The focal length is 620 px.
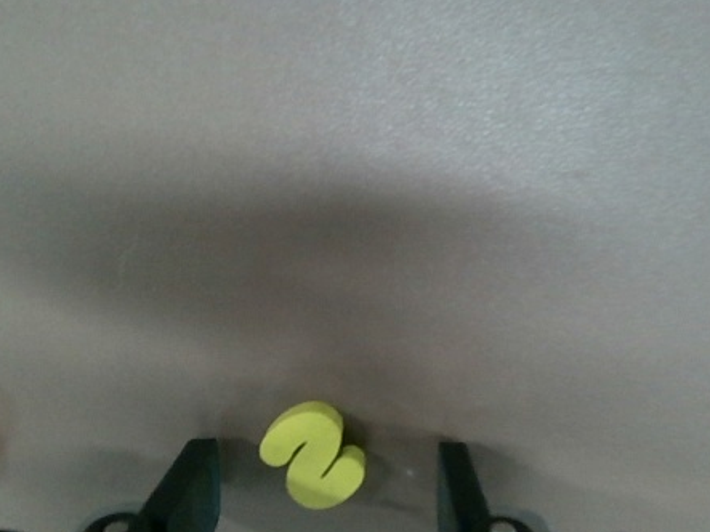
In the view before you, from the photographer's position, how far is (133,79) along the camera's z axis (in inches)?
5.79

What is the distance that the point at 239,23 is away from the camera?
144 mm

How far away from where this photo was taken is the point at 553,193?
0.478ft

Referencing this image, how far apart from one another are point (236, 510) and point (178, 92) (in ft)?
0.35

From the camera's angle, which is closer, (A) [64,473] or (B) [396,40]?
(B) [396,40]

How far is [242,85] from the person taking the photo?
0.479ft

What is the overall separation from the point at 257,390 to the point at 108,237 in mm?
53

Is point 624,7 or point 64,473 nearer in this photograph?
point 624,7

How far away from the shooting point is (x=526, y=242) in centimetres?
14.8

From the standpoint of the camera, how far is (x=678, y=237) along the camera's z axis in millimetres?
146

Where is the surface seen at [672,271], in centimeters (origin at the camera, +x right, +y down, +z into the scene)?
(7.7, 0.1, 14.7)

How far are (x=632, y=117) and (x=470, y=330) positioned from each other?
0.06 m

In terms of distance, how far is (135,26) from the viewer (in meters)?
0.14

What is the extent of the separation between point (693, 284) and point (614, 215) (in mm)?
26

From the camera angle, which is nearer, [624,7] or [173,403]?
[624,7]

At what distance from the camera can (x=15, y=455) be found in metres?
0.16

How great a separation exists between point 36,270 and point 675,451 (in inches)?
6.54

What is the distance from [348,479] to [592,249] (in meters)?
0.08

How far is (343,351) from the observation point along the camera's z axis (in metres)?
0.15

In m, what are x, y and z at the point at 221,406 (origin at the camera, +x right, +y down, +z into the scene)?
(-0.033, 0.035, 0.158)

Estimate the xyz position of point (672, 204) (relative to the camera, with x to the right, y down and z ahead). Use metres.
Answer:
(0.075, -0.015, 0.144)
